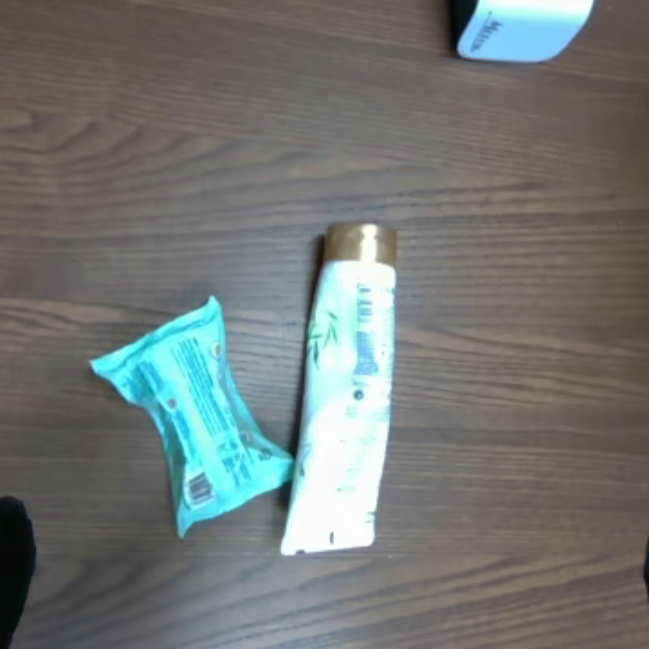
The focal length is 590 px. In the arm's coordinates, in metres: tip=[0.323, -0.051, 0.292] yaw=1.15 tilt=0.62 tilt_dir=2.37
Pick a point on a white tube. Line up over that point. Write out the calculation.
White tube: pixel (354, 312)
Going straight down, the gripper lands at: (222, 431)
Offset right in the picture ≈ 0.077 m
Offset up in the picture ≈ 0.074 m
Picture right, in the arm's axes = (cos(yaw), sin(yaw)) = (cos(1.15), sin(1.15)) = (0.408, 0.913)
Picture up, in the arm's axes = (-sin(yaw), cos(yaw)) = (-0.913, 0.408)
Move = offset right × picture right + offset up × picture up = 0.077 × (0.408, 0.913) + 0.074 × (-0.913, 0.408) = (-0.036, 0.100) m
Goal = tip + move = (0.323, -0.051) + (-0.036, 0.100) = (0.287, 0.049) m
Length of the move = √((-0.036)² + 0.100²) = 0.106 m
Lined up before the move (within 0.02 m)? 0.106 ≥ 0.02, so no
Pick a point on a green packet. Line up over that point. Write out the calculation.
Green packet: pixel (170, 372)
Going straight down, the gripper lands at: (222, 431)
Offset right in the picture ≈ -0.032 m
Offset up in the picture ≈ 0.035 m
Picture right, in the arm's axes = (cos(yaw), sin(yaw)) = (cos(1.15), sin(1.15)) = (0.408, 0.913)
Picture up, in the arm's axes = (-sin(yaw), cos(yaw)) = (-0.913, 0.408)
Move = offset right × picture right + offset up × picture up = -0.032 × (0.408, 0.913) + 0.035 × (-0.913, 0.408) = (-0.045, -0.015) m
Goal = tip + move = (0.323, -0.051) + (-0.045, -0.015) = (0.278, -0.066) m
Length of the move = √((-0.045)² + (-0.015)²) = 0.047 m
Lined up before the move (within 0.02 m)? 0.047 ≥ 0.02, so no
